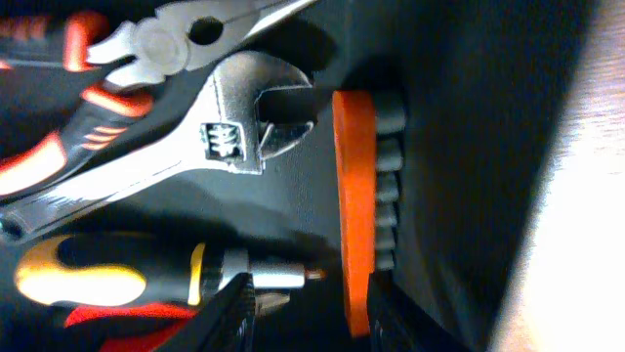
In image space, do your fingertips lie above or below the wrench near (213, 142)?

In the photo, the fingertips are below the wrench near (213, 142).

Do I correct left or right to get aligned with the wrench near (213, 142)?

Pretty sure it's left.

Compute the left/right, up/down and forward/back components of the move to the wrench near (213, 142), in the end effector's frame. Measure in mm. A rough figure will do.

You'd move 35 mm to the left, 33 mm up and 37 mm forward.

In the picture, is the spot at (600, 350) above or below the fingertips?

In the picture, the spot at (600, 350) is below the fingertips.

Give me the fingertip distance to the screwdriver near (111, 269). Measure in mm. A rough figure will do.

It's 80 mm.

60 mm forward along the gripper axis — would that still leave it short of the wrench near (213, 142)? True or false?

False

